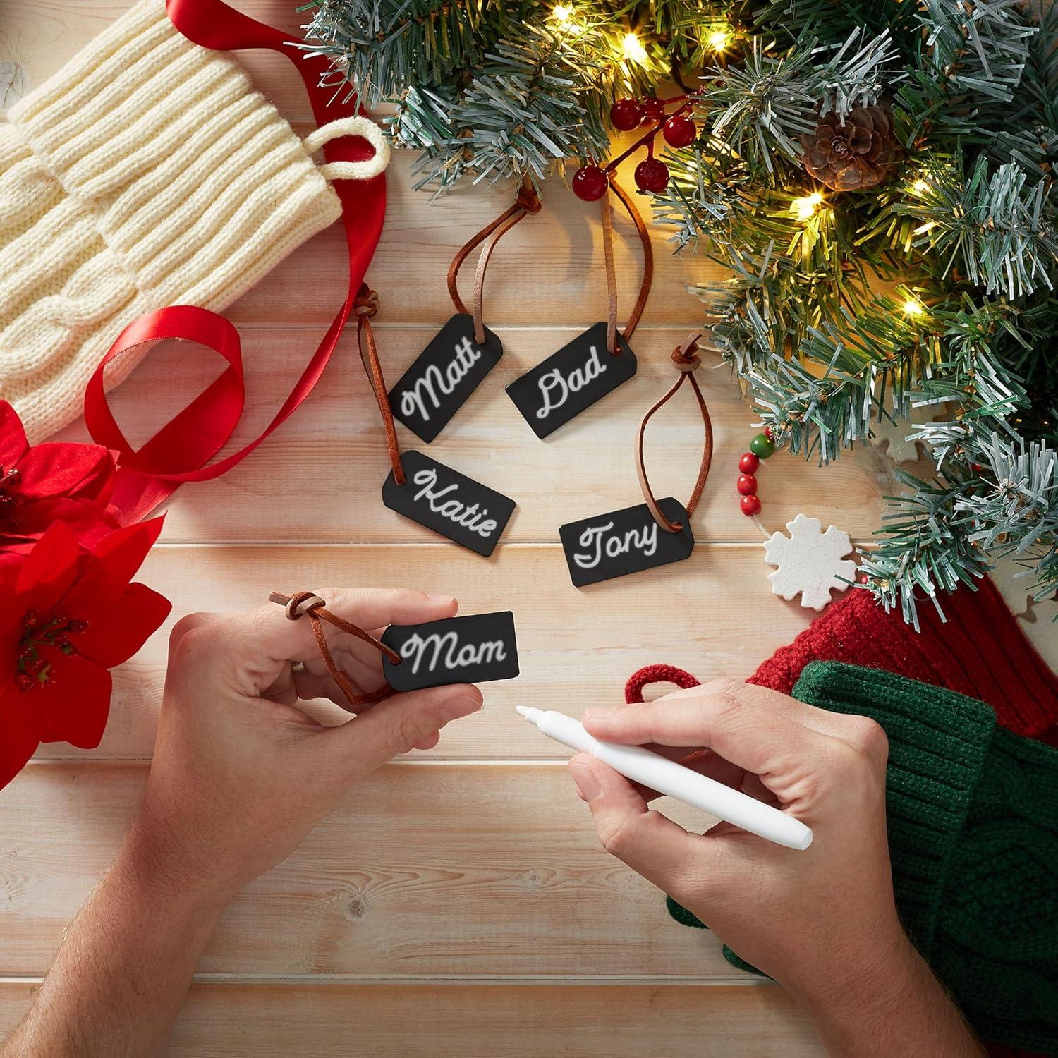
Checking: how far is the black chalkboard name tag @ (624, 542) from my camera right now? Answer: From the lens, the black chalkboard name tag @ (624, 542) is about 586 mm away.
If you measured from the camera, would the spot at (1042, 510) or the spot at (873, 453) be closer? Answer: Weighing the spot at (1042, 510) against the spot at (873, 453) for camera distance, the nearer is the spot at (1042, 510).
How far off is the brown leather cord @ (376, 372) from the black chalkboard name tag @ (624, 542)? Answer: Straight-line distance, the black chalkboard name tag @ (624, 542) to the brown leather cord @ (376, 372): 137 mm.
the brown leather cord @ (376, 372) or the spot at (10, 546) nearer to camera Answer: Of the brown leather cord @ (376, 372) and the spot at (10, 546), the lower depth value goes to the spot at (10, 546).
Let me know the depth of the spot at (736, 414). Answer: The spot at (736, 414) is at a depth of 600 mm.
